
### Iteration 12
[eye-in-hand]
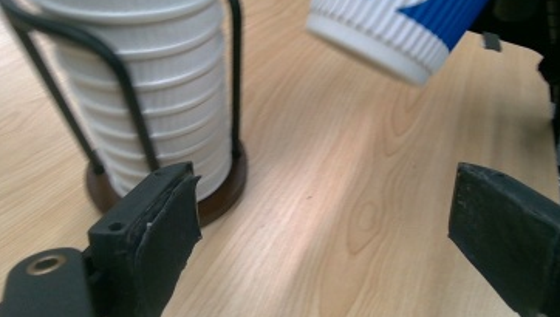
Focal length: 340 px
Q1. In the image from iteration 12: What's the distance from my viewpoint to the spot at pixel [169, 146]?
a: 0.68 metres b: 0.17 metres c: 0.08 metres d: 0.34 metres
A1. b

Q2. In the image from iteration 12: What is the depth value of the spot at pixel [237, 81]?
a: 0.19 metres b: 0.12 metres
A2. a


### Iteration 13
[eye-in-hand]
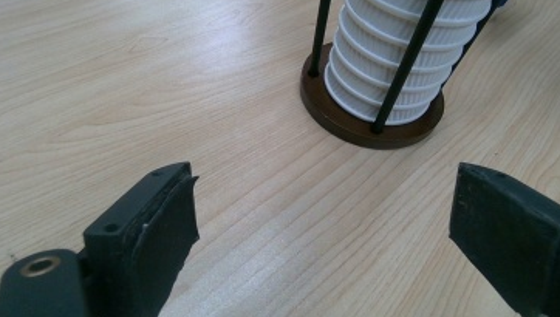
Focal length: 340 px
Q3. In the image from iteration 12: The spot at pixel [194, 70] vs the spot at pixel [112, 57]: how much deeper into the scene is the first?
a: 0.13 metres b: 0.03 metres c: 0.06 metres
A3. b

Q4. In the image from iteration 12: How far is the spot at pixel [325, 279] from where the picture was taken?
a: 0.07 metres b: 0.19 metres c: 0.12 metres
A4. b

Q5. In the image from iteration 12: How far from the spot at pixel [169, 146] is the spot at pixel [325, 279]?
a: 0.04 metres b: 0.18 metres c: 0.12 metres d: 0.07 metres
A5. c

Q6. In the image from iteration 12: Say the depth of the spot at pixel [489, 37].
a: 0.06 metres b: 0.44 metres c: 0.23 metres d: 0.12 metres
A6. b

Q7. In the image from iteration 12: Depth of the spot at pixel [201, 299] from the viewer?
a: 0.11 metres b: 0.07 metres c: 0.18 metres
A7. c

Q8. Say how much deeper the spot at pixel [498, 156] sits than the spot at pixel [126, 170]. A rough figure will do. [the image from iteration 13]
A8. 0.04 metres

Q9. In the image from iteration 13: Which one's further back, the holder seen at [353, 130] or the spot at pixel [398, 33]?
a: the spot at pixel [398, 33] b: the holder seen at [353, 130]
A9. b

